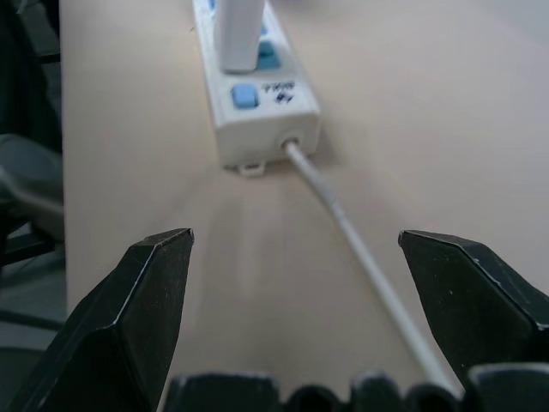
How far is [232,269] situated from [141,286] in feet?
0.296

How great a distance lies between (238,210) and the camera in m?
0.176

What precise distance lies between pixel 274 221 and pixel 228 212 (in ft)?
0.078

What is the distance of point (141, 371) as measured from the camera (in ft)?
0.206

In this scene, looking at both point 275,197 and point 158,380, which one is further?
point 275,197

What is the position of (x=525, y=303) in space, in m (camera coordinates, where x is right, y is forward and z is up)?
(0.046, 0.060, -0.018)

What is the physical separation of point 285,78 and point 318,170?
0.056 m

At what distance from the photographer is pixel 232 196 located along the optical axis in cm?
18.1

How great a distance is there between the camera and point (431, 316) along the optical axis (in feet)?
0.288

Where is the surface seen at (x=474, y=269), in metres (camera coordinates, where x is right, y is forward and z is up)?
(0.042, 0.070, -0.013)

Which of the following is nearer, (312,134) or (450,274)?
(450,274)

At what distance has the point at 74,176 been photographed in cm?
18.6

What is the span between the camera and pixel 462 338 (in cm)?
7.5

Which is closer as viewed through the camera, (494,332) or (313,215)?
(494,332)

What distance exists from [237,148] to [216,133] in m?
0.015

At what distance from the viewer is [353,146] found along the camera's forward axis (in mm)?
210

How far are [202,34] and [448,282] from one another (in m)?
0.211

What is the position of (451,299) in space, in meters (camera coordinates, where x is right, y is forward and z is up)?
(0.042, 0.077, -0.022)

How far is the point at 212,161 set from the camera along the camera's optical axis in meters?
0.196

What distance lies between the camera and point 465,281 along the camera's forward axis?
72mm

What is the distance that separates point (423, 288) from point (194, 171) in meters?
0.137
